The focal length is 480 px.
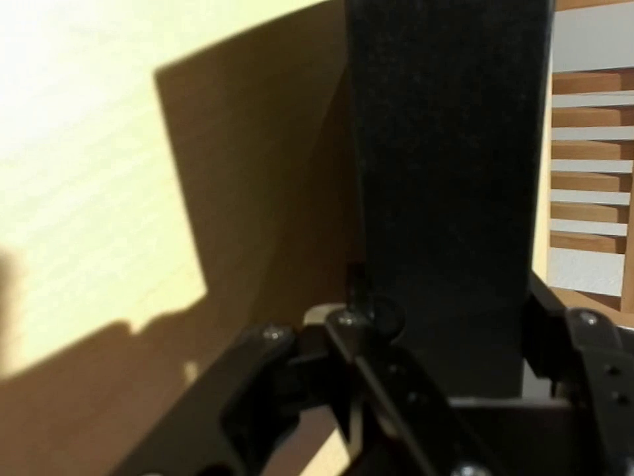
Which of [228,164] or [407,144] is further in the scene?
[228,164]

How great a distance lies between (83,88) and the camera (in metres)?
0.153

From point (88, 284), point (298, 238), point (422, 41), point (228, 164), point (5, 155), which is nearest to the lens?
point (422, 41)

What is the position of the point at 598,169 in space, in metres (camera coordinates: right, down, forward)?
(0.364, -0.089, 0.607)

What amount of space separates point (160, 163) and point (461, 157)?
105 millimetres

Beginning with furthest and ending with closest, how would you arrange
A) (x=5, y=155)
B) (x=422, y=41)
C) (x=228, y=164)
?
1. (x=228, y=164)
2. (x=5, y=155)
3. (x=422, y=41)

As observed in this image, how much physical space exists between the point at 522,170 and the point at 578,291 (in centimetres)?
67.3

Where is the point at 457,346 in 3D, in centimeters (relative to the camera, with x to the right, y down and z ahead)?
(4.5, 3.5, 15.4)

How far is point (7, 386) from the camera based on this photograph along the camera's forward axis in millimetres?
154

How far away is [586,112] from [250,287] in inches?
20.45

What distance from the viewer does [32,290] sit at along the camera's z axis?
0.504ft

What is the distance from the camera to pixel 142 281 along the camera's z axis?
17.9 centimetres

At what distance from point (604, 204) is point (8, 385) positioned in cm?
67.5

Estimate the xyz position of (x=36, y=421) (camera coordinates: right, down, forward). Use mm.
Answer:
(-90, 59, 162)

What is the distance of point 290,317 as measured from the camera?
24.0 centimetres

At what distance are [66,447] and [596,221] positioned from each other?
656 mm

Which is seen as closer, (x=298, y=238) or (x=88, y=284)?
(x=88, y=284)

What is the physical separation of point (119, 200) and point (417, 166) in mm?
101

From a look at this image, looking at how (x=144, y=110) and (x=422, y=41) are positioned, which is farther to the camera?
(x=144, y=110)

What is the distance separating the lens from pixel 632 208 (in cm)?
60.0

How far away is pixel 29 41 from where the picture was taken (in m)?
0.141

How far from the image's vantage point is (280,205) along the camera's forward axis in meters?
0.220

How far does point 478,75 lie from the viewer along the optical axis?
0.394 feet
